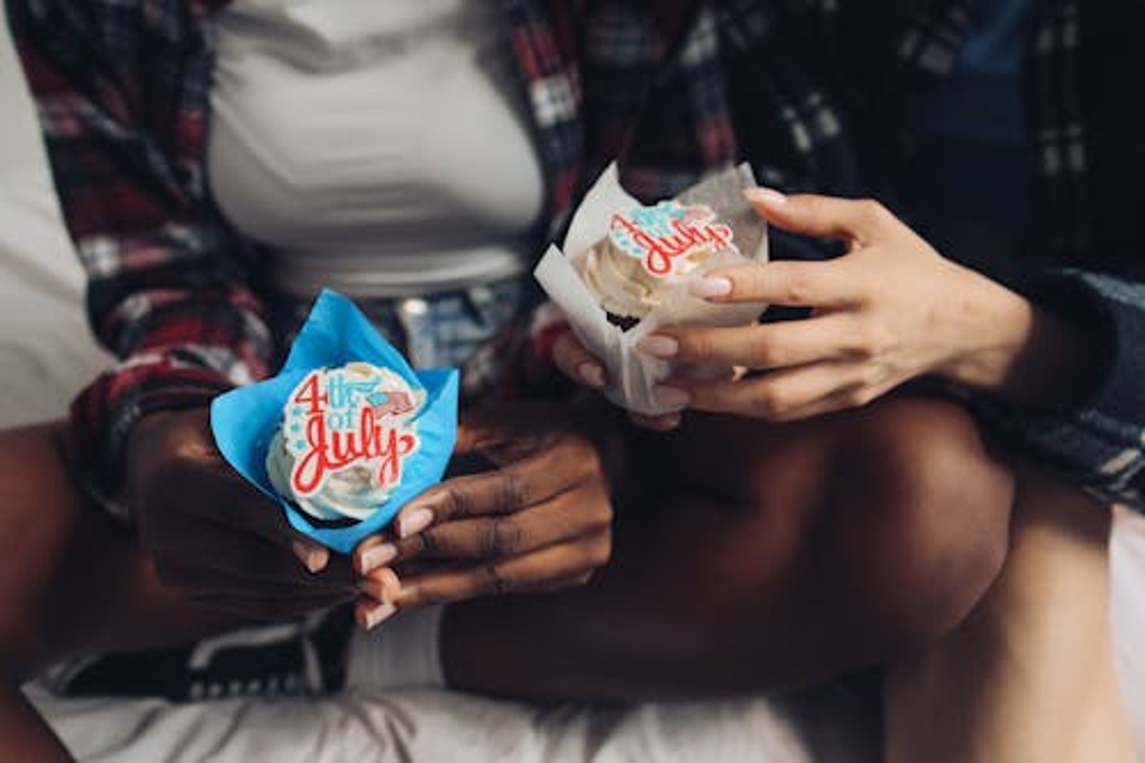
what is distance between the white cupcake wrapper at pixel (674, 303) and the cupcake at pixel (344, 443)
Use centimeters. Format: JSON
Answer:
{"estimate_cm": 14.0}
the depth at the white frosting swirl at pixel (342, 480)? Use centimeters. Format: JSON
Answer:
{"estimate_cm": 65.0}
Distance of the blue paper topper at pixel (330, 351) from the lens? Use centimeters. Format: JSON
Answer:
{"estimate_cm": 70.6}
